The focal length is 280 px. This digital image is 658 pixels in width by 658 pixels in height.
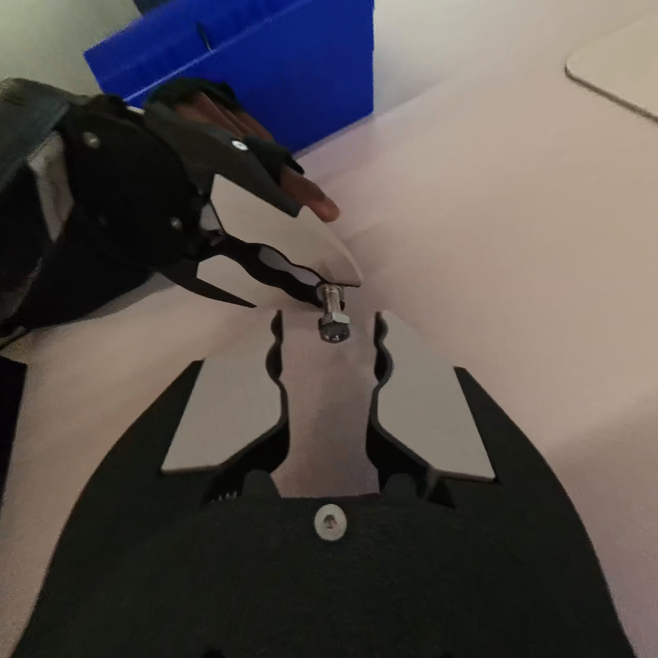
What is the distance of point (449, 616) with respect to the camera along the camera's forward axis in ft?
0.13

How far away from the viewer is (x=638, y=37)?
238 millimetres

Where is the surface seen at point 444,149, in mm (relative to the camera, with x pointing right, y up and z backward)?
(103, 160, -246)

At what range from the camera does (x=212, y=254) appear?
0.16m

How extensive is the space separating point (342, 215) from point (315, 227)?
117 mm

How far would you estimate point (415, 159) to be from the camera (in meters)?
0.25

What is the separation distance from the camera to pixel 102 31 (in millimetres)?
815

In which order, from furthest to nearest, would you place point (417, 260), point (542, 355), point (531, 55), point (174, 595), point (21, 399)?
1. point (531, 55)
2. point (21, 399)
3. point (417, 260)
4. point (542, 355)
5. point (174, 595)

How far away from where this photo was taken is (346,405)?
0.569 ft

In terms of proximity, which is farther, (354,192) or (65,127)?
(354,192)

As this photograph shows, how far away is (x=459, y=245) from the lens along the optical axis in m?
0.20

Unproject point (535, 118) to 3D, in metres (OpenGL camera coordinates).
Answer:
(0.175, 0.179, -0.234)

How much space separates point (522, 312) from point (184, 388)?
18.7 cm

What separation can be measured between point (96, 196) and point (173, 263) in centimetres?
4.4

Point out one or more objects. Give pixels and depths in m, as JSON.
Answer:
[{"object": "silver hex bolt", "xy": [332, 313], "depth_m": 0.141}, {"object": "blue bin", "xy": [249, 71], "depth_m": 0.228}, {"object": "white table", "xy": [498, 249], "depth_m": 0.192}]

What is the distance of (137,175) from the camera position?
12.6 cm

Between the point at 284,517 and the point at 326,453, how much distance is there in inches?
4.83

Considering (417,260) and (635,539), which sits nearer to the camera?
(635,539)
